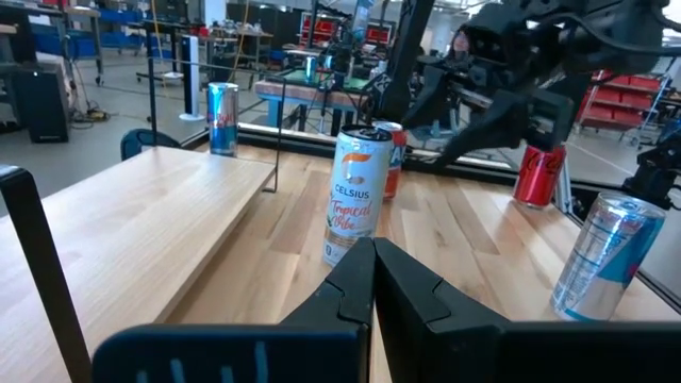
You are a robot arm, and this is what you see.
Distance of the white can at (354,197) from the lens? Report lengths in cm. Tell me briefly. About 34.6 cm.
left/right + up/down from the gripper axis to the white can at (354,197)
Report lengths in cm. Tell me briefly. Go 0.1 cm to the right and 6.5 cm down.
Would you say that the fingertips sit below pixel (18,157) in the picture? Yes.
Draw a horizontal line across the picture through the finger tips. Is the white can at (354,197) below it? No.
